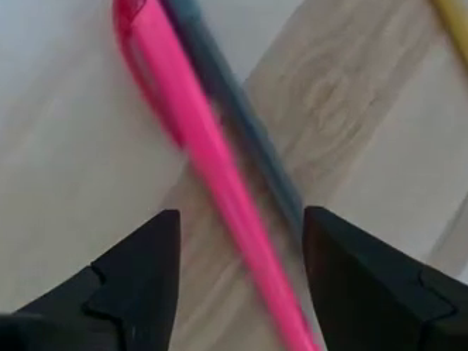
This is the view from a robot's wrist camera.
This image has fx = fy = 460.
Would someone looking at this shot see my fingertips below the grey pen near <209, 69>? yes
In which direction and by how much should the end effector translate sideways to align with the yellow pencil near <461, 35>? 7.9cm to the right
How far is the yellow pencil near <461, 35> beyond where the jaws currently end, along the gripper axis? 6.5cm
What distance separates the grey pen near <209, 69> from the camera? 14.1cm
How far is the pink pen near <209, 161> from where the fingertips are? 3.2cm
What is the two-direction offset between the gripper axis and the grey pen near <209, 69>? 0.8cm to the left, then 3.1cm up
